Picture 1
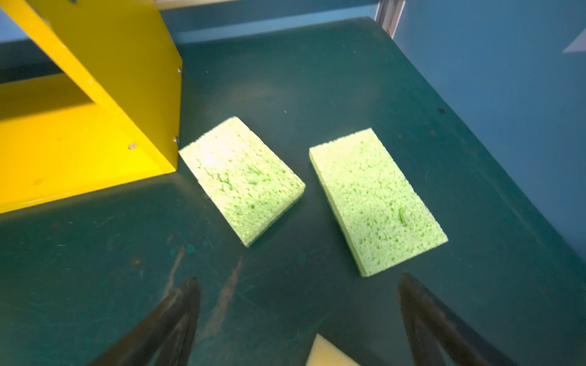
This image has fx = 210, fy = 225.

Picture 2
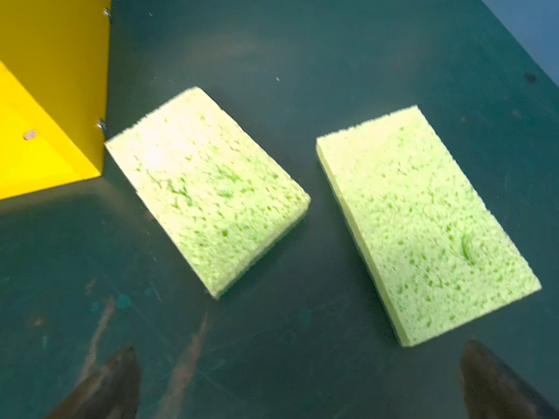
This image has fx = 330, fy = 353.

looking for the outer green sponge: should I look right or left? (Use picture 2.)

Right.

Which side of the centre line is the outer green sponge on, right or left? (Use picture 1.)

Right.

